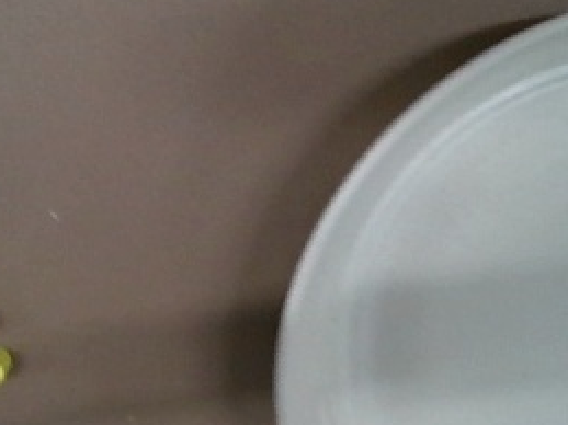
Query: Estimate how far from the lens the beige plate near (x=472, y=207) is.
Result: Seen from the camera, the beige plate near (x=472, y=207) lies at a depth of 22.9 cm.
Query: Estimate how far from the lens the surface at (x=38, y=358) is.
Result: Seen from the camera, the surface at (x=38, y=358) lies at a depth of 23.8 cm.
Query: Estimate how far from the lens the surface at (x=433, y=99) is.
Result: Seen from the camera, the surface at (x=433, y=99) lies at a depth of 19.5 cm.
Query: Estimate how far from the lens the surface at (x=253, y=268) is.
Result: Seen from the camera, the surface at (x=253, y=268) lies at a depth of 23.3 cm.
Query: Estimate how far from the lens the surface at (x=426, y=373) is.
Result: Seen from the camera, the surface at (x=426, y=373) lies at a depth of 24.4 cm.
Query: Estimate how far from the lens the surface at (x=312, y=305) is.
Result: Seen from the camera, the surface at (x=312, y=305) lies at a depth of 21.6 cm.
